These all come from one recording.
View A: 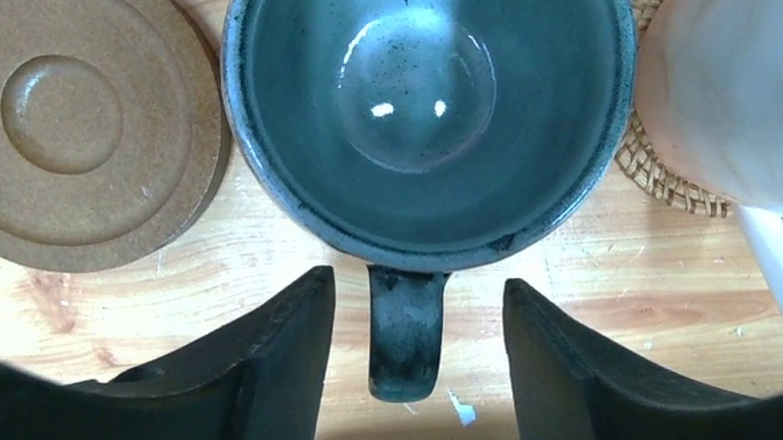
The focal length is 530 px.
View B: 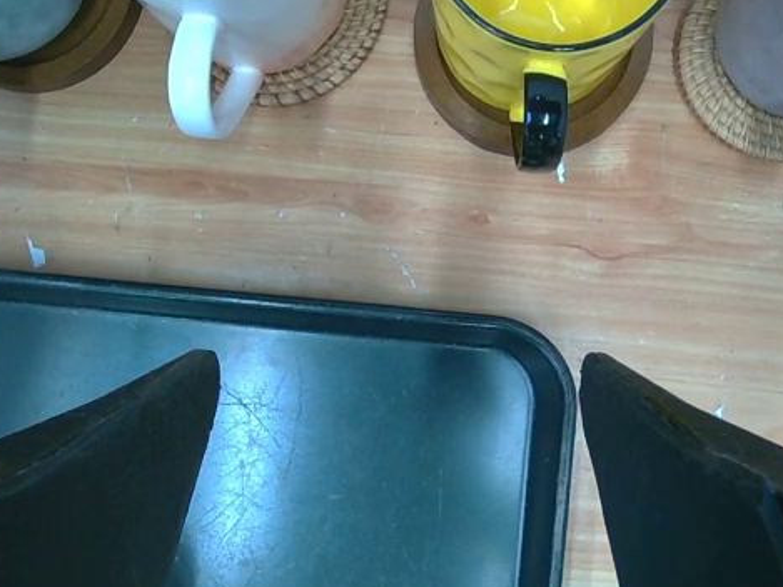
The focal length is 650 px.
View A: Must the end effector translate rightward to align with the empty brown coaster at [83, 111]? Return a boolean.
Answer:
False
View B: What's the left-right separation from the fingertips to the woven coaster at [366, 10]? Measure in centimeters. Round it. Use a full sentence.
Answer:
I need to move sideways to line up with the woven coaster at [366, 10], and the move is 2 cm to the left.
